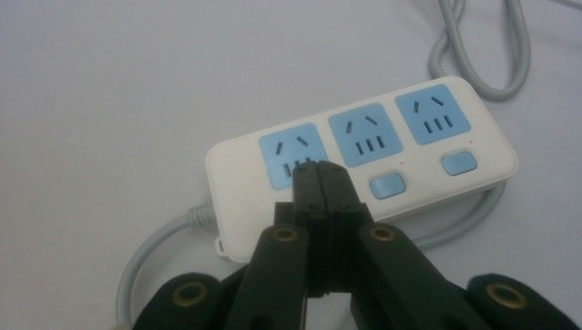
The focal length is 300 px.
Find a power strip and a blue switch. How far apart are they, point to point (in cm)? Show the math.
Power strip: pixel (417, 142), depth ≈ 16.6 cm
Blue switch: pixel (459, 162), depth ≈ 16.0 cm
Gap in the image plane ≈ 2.3 cm
Depth gap = 16.6 − 16.0 = 0.6 cm
Straight-line distance = √(gap in the image plane² + depth gap²) = √(2.3² + 0.6²) = 2.4 cm
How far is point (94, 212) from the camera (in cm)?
19.3
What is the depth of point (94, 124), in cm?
21.8
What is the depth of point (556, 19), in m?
0.231
